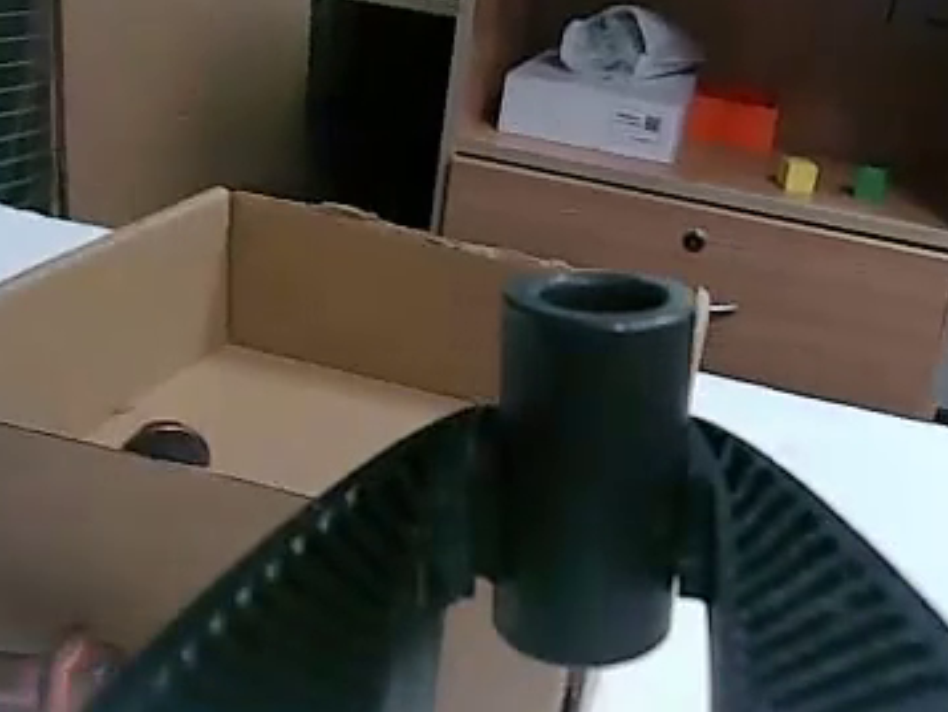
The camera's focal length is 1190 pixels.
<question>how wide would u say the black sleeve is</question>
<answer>0.019 m</answer>
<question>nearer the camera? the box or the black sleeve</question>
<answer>The black sleeve</answer>
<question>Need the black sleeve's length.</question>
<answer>0.040 m</answer>
